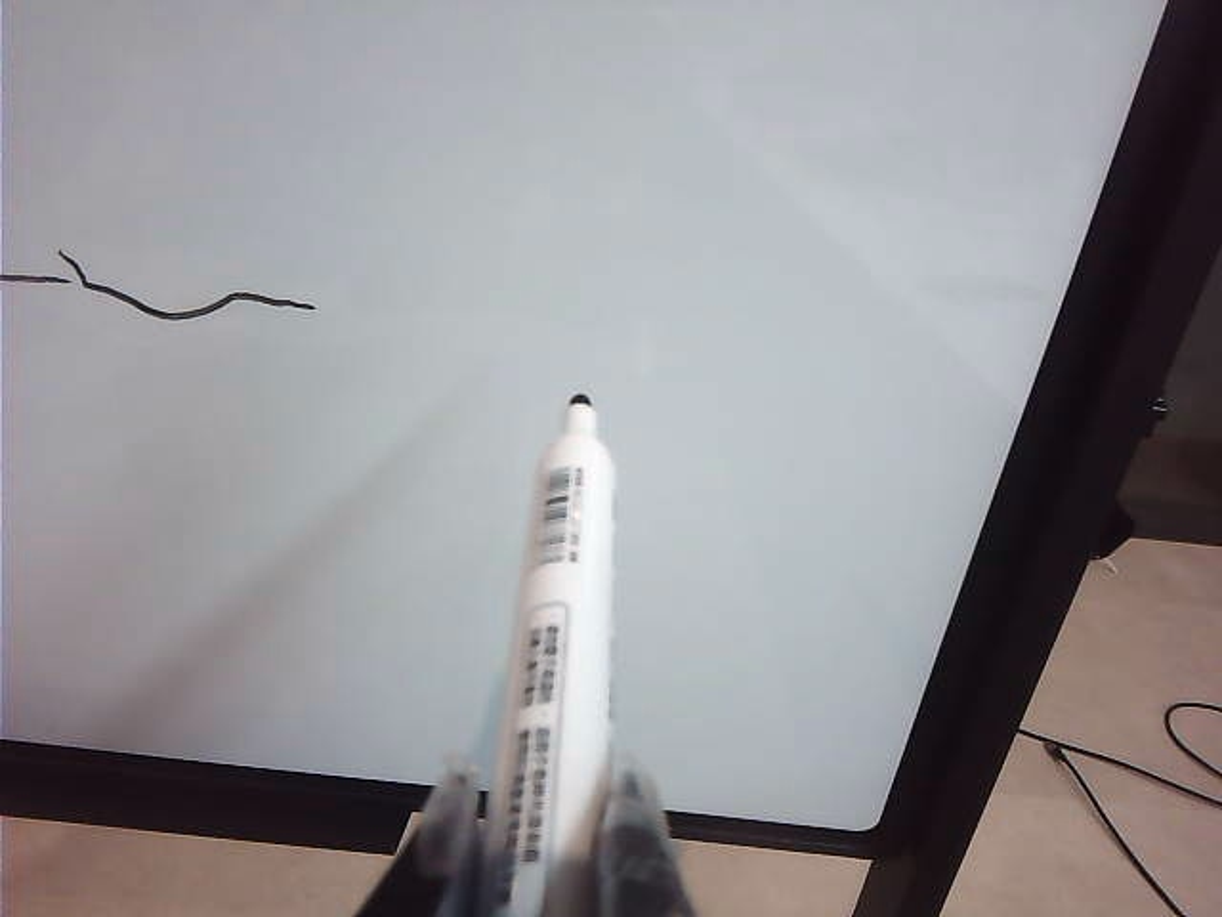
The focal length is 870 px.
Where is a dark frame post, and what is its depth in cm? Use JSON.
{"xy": [1070, 440], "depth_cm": 30.9}
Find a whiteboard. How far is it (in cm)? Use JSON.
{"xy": [575, 172], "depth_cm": 28.5}
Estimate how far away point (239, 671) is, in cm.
38.2
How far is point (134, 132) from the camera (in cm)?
28.5
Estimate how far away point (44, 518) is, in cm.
35.0
